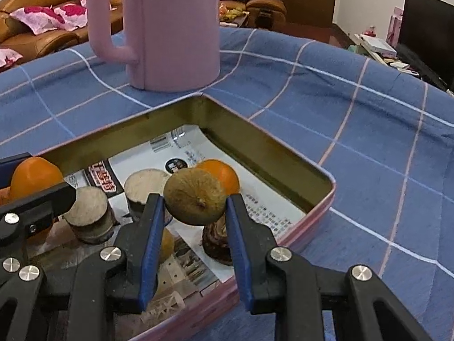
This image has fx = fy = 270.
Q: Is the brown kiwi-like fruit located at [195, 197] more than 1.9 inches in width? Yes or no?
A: No.
